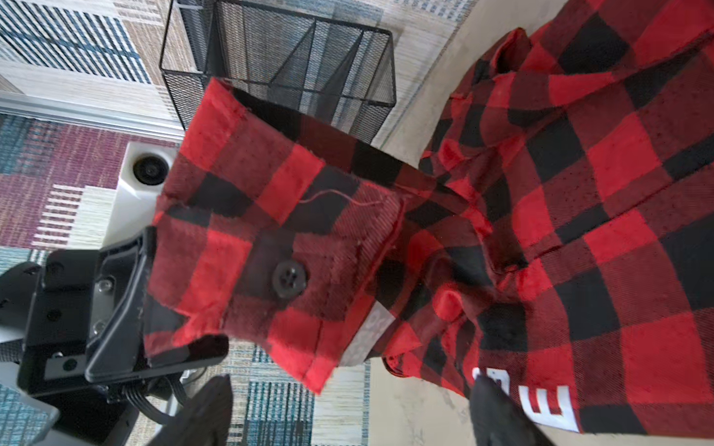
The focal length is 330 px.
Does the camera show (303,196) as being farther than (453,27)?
No

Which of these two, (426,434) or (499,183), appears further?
(426,434)

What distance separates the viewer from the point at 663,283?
0.181 m

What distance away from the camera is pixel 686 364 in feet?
0.538

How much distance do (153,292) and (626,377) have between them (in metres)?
0.243

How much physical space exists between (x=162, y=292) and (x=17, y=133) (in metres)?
0.919

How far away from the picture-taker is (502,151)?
0.321 metres

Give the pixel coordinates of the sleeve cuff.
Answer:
(273,246)

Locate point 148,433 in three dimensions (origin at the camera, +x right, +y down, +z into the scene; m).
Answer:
(-0.386, 0.362, 0.620)

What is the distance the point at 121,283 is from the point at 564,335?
0.928 ft

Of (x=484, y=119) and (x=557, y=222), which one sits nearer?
(x=557, y=222)

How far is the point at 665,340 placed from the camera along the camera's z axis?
0.577 ft

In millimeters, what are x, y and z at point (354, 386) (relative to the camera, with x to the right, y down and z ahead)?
(-8, 344, 767)

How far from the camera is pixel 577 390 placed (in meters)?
0.218

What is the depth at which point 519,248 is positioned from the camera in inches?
11.37

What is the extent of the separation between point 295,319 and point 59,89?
86.1 cm

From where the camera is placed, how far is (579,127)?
0.240 meters

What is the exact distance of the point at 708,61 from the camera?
0.164 m
